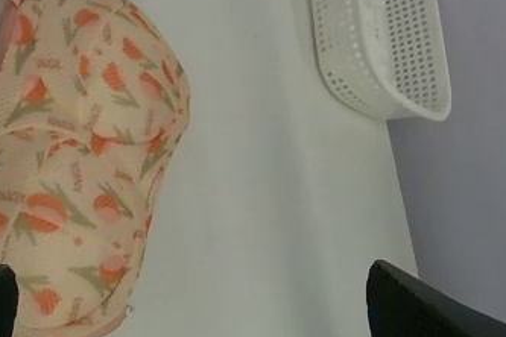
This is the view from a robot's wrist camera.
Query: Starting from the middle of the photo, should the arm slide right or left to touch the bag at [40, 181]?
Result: Left.
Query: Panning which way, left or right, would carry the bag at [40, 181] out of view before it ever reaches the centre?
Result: Right.
